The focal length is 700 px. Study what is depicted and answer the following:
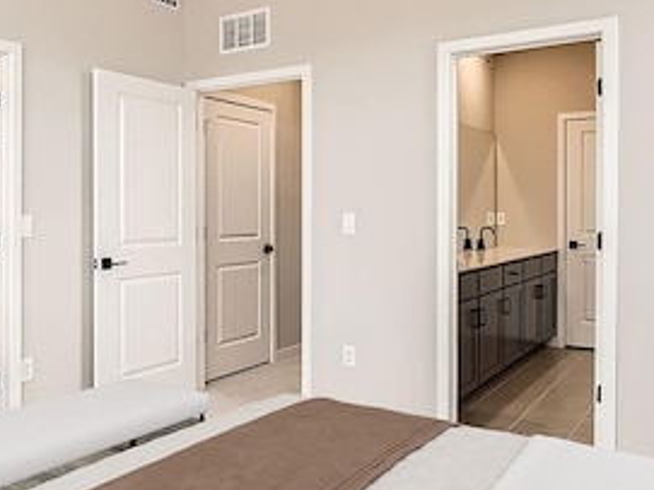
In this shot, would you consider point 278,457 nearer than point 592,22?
Yes

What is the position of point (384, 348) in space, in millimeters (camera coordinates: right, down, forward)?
(303, 562, 3956)

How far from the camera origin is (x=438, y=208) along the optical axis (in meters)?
3.75

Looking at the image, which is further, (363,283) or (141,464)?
(363,283)

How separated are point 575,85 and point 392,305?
134 inches

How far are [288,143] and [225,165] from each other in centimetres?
91

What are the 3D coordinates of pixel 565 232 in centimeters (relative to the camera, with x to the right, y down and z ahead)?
(207, -13, 641)

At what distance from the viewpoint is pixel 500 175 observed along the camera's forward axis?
21.8ft

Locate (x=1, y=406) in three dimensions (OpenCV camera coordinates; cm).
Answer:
(-169, 83, 352)

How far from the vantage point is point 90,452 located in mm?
2409

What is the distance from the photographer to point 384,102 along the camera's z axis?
12.7ft

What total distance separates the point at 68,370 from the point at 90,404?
1283 millimetres

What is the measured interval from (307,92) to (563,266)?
336 cm

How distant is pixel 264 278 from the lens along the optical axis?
5.49 meters

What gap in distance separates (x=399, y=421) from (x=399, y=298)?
5.60 ft

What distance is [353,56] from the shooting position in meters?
3.96

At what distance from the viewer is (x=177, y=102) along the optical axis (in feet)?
14.5

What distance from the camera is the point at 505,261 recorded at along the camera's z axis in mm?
4920

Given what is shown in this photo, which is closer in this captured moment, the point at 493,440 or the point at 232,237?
the point at 493,440

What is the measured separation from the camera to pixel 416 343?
152 inches

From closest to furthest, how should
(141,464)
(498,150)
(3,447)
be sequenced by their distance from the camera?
(141,464), (3,447), (498,150)

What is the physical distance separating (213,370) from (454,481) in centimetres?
341

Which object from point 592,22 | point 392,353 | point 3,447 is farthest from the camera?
point 392,353
